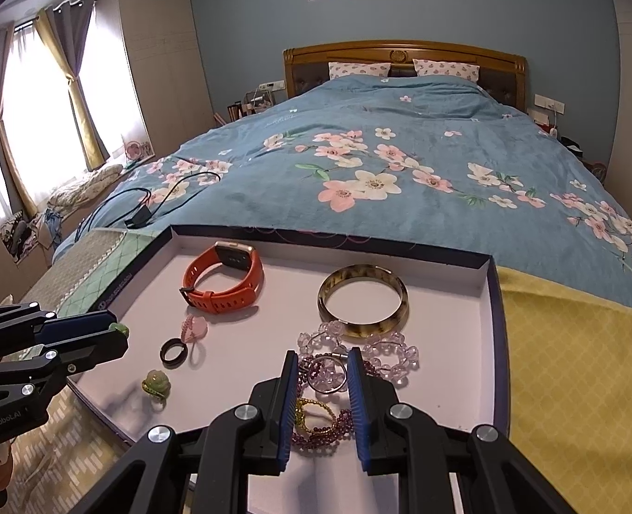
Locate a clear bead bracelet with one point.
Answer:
[389,353]

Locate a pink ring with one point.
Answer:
(193, 332)

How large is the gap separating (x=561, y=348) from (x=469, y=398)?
0.085 meters

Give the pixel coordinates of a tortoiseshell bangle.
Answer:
(363,300)

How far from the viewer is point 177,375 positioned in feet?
0.537

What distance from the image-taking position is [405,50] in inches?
60.12

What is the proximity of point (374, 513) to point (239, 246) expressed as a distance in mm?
207

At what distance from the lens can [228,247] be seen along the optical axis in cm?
22.9

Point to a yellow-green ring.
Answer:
(157, 385)

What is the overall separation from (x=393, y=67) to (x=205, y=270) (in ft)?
6.562

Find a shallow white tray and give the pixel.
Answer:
(458,385)

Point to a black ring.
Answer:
(174, 351)

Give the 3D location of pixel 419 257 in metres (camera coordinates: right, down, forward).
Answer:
(0.074, 0.000, 0.196)

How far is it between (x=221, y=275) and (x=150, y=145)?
2.435 m

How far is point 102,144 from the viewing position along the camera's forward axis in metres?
1.773

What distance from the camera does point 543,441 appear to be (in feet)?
0.307

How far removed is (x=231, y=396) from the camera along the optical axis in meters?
0.150

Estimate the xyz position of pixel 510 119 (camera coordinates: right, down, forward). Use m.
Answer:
(0.943, -0.714, 1.050)

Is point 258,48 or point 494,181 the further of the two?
point 258,48

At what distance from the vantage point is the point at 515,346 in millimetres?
145

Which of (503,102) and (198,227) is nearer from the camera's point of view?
(198,227)

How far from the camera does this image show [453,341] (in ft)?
0.521

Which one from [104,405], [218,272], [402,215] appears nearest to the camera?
[104,405]
